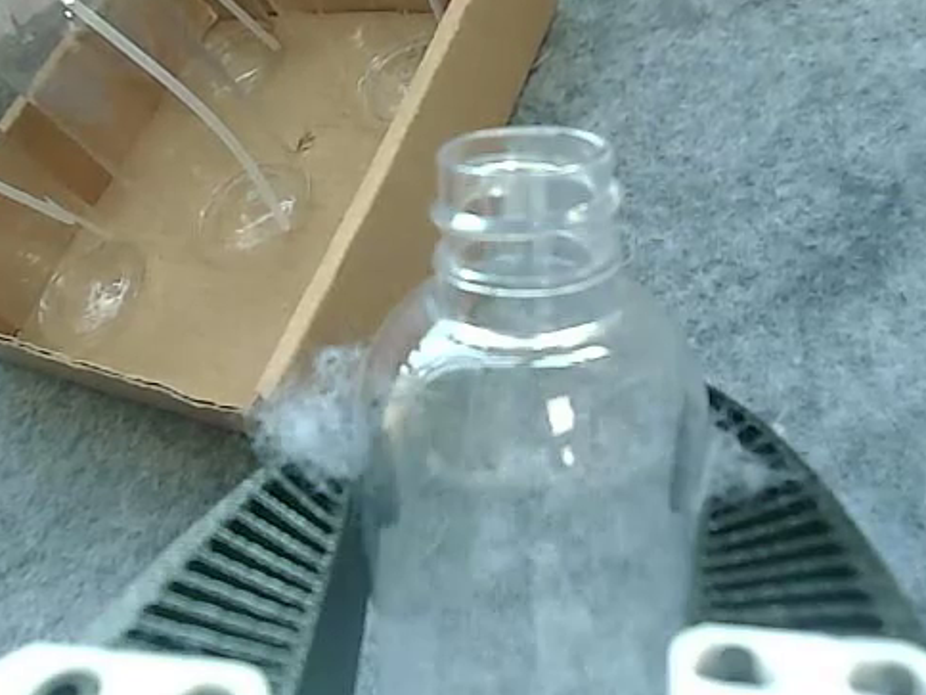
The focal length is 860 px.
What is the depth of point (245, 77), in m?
0.30
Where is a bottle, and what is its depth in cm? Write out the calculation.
Location: (532, 408)
Opposite edges: (370, 435), (712, 435)
Span in the image = 712 - 370 = 342 px
Actual span ~ 4.3 cm
Distance from the camera = focal length * actual span / span in the image = 860 * 4.3 / 342 = 10.8 cm
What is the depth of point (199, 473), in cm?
22.0
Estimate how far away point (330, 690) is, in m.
0.09
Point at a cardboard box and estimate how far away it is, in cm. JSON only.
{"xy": [222, 332], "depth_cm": 24.2}
